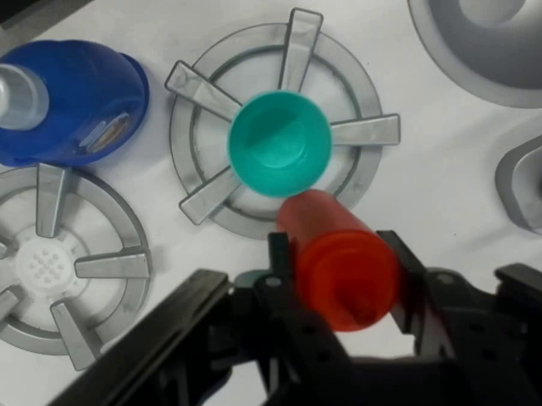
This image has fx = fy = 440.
Check whether the width of the cup located at (279,140) is under 0.08 m. (Y/N) -> Y.
The grey burner located at (46,247) to the cup located at (279,140), how far, in m? -> 0.175 m.
Can you tell me whether the grey burner located at (46,247) or the blue bottle located at (54,103) is closer to the camera? -> The blue bottle.
